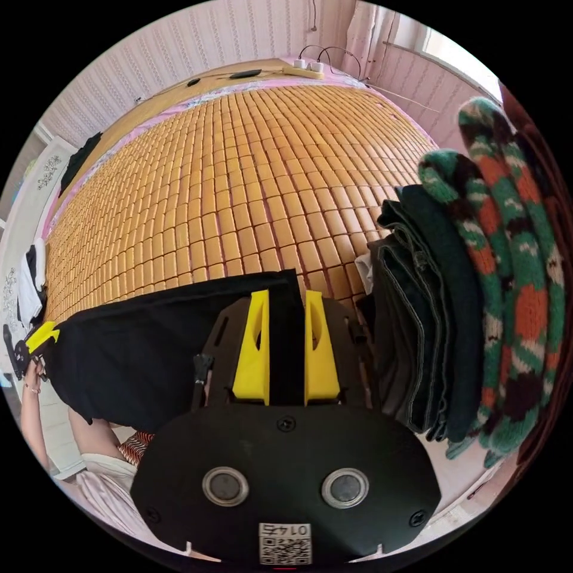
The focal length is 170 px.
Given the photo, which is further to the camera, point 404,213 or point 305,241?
point 305,241

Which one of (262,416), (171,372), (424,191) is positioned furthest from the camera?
(171,372)

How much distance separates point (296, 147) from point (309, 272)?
22.8cm

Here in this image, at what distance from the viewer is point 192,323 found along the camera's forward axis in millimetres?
181

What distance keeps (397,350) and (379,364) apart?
28 millimetres

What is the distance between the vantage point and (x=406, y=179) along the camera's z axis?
21.7 centimetres

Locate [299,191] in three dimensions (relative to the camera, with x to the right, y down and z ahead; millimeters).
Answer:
(16, -140, 206)

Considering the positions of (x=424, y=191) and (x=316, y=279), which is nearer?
(x=424, y=191)

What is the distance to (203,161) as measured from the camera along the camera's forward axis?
22.4 cm

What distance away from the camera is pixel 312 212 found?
7.90 inches

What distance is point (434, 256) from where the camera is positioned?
0.090m

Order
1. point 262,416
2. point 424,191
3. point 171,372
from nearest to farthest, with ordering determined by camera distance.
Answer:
1. point 262,416
2. point 424,191
3. point 171,372

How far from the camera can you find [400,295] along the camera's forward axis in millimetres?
118

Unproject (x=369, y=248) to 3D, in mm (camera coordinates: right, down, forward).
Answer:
(91, -50, 170)

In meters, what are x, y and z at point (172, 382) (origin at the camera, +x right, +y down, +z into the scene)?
(-0.152, 0.119, 0.171)

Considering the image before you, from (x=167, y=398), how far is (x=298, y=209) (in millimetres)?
314

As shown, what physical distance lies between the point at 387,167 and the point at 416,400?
34.7 cm

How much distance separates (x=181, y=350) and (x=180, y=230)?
0.546ft

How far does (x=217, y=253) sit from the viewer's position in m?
0.198

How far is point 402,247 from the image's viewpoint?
125mm

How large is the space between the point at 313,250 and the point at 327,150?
0.199 m

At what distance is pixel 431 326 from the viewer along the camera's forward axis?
94mm

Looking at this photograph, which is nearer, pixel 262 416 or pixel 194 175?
pixel 262 416
